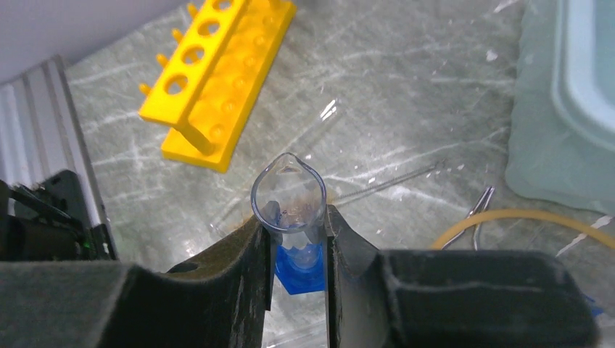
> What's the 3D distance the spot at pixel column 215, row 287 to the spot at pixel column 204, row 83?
24.2 cm
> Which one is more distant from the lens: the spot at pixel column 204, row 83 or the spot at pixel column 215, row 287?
The spot at pixel column 204, row 83
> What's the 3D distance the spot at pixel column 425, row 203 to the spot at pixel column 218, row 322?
25.3 cm
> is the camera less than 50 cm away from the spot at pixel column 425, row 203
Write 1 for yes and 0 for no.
1
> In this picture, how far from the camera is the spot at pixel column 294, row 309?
26.4 cm
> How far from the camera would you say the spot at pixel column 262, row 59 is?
36.0 cm
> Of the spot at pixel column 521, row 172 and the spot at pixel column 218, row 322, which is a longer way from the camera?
The spot at pixel column 521, row 172
